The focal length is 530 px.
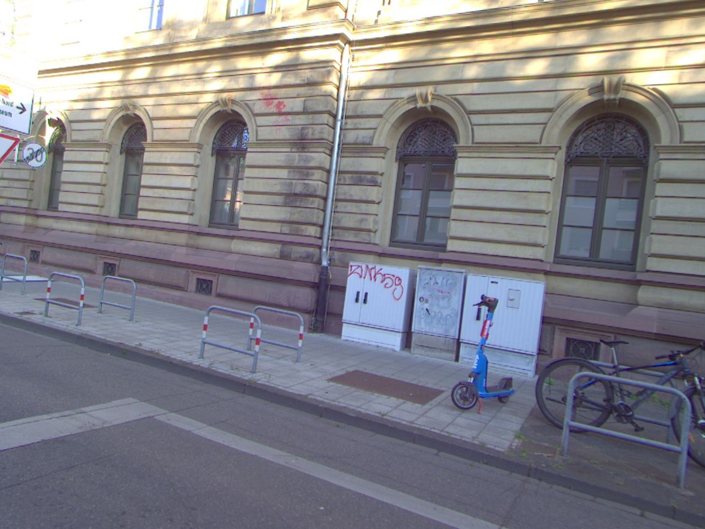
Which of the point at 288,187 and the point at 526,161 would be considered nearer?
the point at 526,161

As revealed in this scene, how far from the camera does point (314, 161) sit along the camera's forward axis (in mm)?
10482

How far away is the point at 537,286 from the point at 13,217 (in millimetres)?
14198

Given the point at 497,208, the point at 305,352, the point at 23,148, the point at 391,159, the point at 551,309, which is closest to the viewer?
the point at 305,352

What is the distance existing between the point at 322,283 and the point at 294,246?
987 millimetres

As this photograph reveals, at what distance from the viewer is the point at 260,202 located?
11043mm

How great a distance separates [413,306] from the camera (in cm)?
975

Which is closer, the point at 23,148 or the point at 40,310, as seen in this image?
the point at 40,310

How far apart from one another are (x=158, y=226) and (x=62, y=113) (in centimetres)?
505

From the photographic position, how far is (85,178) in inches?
527

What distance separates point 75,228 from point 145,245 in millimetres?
2649

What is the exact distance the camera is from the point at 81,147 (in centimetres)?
1353

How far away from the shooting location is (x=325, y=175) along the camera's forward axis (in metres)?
10.7

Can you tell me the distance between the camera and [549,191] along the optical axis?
905 centimetres

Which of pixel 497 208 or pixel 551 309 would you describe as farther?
pixel 497 208

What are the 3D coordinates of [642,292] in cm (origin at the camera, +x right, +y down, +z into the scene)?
(425, 40, 839)

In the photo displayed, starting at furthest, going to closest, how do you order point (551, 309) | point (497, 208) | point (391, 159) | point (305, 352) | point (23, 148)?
point (23, 148) → point (391, 159) → point (497, 208) → point (551, 309) → point (305, 352)

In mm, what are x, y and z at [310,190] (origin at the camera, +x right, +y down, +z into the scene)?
(-832, -1403, 10470)

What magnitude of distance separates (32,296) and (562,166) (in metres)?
10.2

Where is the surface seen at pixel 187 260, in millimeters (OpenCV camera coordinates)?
(-3667, -74, 11524)

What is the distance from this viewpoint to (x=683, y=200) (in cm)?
832

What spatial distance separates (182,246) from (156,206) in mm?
1284

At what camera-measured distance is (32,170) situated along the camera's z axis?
1455 cm
